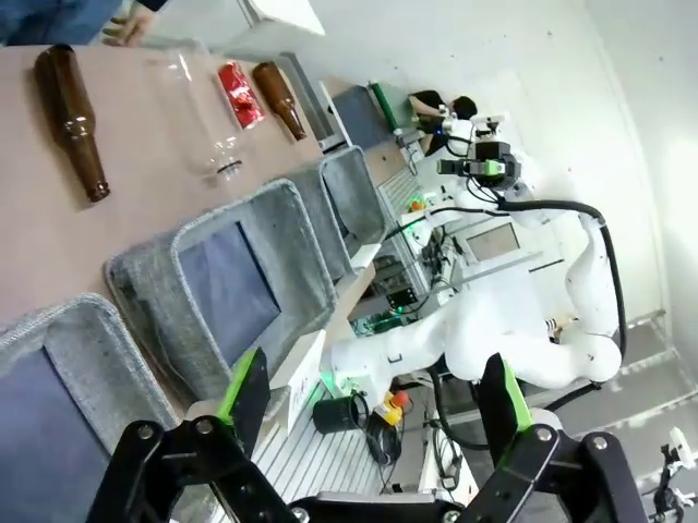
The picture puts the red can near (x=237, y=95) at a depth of 0.65 m.
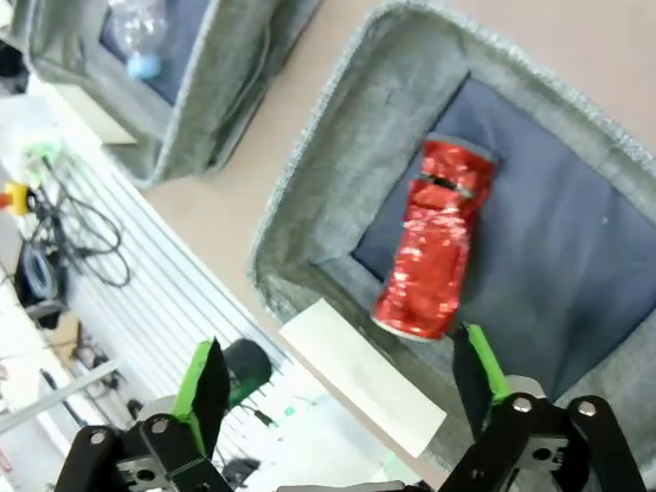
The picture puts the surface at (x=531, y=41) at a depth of 0.25 m.
